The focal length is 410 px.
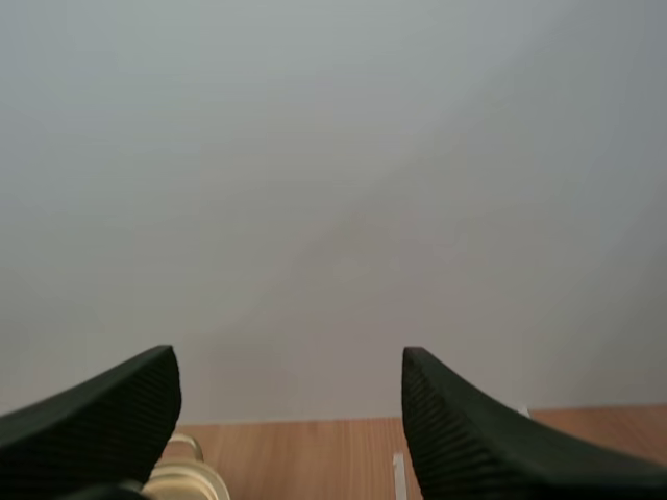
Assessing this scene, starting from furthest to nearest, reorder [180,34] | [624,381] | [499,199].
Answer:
[624,381], [499,199], [180,34]

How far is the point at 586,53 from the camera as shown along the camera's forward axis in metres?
0.332

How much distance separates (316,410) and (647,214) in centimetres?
44.4

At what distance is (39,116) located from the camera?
0.380 metres

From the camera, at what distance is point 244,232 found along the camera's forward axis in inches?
16.81

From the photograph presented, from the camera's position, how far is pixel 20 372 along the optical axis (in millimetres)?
557

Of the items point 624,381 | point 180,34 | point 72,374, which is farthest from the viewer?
point 72,374

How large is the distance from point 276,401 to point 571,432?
36.6cm

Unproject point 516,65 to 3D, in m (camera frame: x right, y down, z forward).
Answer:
(0.153, -0.160, 0.339)

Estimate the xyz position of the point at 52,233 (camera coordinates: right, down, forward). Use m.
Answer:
(-0.314, -0.022, 0.443)

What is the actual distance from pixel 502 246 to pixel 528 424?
1.229 ft

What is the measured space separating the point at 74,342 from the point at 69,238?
16.1cm

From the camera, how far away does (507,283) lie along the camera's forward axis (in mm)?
436

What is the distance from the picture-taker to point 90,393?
0.081 metres

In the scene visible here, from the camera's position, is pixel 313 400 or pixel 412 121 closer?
pixel 412 121

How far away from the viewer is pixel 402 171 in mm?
386

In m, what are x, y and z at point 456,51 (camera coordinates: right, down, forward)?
(0.102, -0.171, 0.337)

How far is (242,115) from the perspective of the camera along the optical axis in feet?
1.212

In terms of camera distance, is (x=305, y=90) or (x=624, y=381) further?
(x=624, y=381)

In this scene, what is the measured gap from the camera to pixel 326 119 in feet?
1.207

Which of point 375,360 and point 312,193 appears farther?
point 375,360

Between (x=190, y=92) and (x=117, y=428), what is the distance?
0.344m

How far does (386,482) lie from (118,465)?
43.9 centimetres
